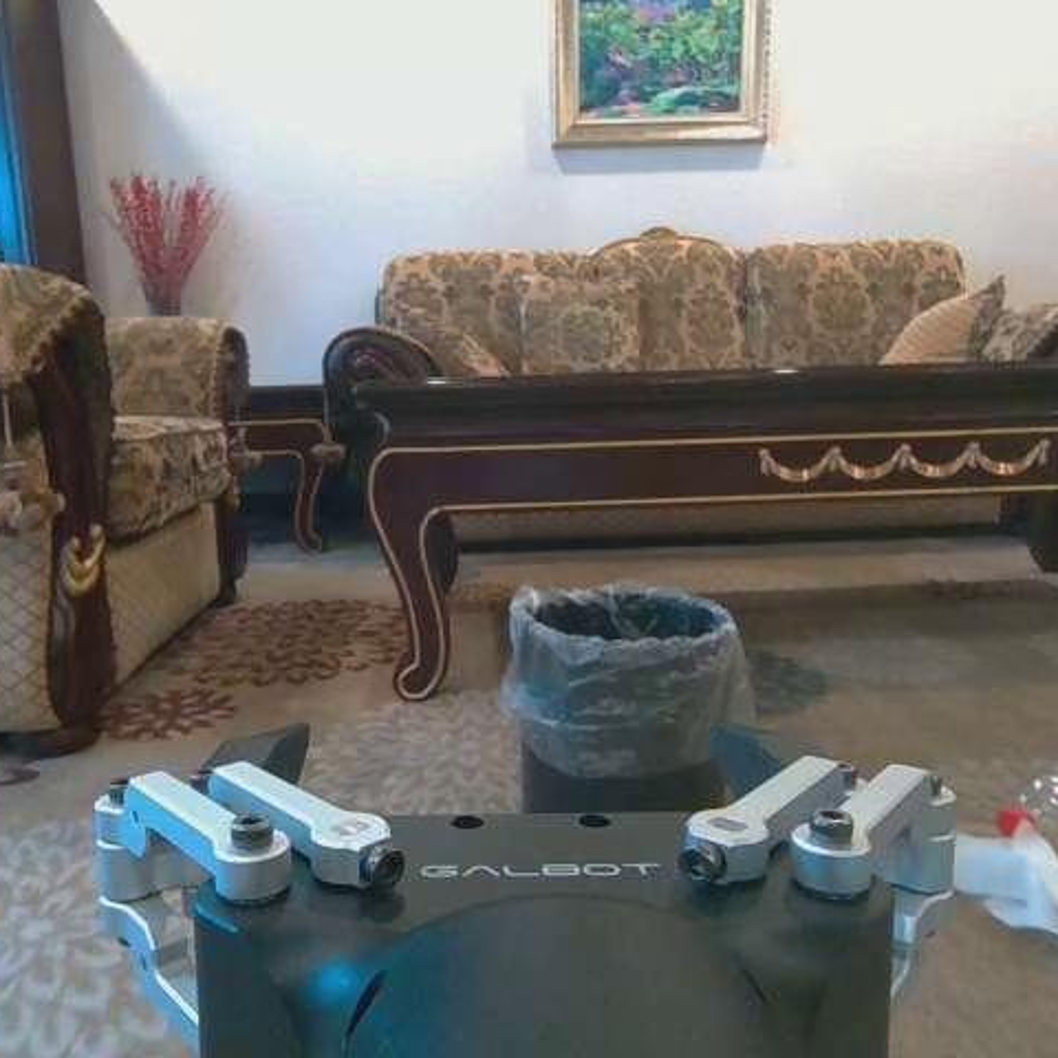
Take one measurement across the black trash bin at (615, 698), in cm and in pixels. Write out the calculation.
Physical size ≈ 24.6 cm
Edge pixels: (503, 701), (750, 695)
Size in the image = √((750 − 503)² + (701 − 695)²) = 247 px
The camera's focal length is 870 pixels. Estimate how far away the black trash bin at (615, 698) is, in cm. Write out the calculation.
Distance from the camera = focal length × physical size ÷ size in the image = 870 × 24.6 ÷ 247 = 86.6 cm
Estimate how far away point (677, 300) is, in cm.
303.8
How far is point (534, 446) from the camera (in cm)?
134.3
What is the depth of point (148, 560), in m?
1.532
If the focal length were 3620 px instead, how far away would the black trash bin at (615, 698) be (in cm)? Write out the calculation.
Distance from the camera = focal length × physical size ÷ size in the image = 3620 × 24.6 ÷ 247 = 360.5 cm
